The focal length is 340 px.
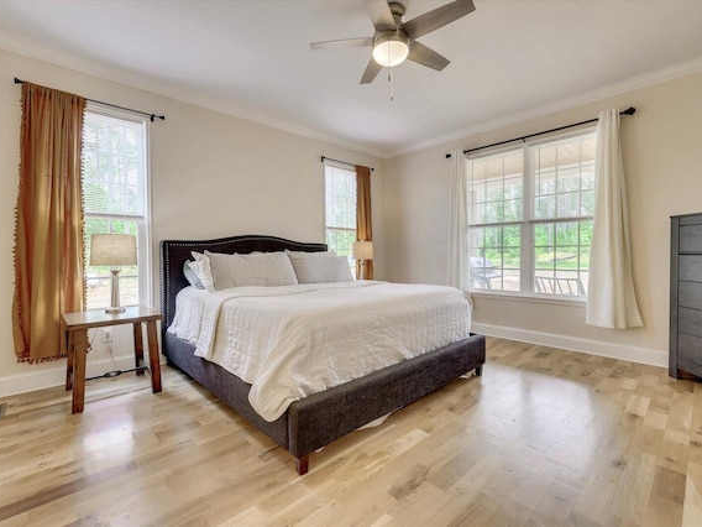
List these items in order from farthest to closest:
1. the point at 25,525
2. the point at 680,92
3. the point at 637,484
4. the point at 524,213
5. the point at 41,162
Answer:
the point at 524,213 → the point at 680,92 → the point at 41,162 → the point at 637,484 → the point at 25,525

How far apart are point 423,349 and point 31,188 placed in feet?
10.5

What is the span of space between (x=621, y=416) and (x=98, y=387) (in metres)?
3.77

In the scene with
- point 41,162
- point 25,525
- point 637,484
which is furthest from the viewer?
point 41,162

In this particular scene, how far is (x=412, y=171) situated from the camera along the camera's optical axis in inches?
207

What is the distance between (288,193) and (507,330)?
3240 mm

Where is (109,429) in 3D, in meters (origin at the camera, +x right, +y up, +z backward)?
(-1.48, -1.02, -2.01)

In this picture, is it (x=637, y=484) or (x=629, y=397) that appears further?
(x=629, y=397)

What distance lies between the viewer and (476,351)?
287cm

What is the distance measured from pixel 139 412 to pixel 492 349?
340cm

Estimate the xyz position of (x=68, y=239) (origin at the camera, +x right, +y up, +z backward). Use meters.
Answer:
(-2.26, 0.19, -2.62)

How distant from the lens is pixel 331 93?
3.45 metres

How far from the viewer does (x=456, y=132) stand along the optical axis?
15.3 ft

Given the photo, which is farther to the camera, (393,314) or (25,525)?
(393,314)

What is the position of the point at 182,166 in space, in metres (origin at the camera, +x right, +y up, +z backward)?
(-1.71, 0.98, -3.35)

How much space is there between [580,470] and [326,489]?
1253mm

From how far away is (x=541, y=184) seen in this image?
13.2ft

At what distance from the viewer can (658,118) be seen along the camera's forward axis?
10.8 ft

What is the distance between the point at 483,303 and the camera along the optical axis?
4.53 metres

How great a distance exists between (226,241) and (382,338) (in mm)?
2222

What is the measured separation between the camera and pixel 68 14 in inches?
86.9

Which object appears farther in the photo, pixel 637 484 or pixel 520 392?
pixel 520 392

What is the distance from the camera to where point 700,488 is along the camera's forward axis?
1.60 m
